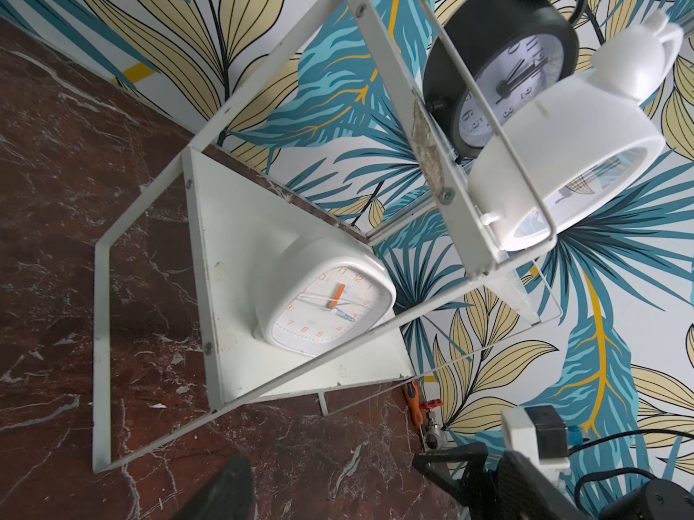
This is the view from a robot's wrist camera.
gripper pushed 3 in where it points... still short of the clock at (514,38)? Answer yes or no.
Yes
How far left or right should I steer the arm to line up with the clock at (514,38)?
Right by 76 mm
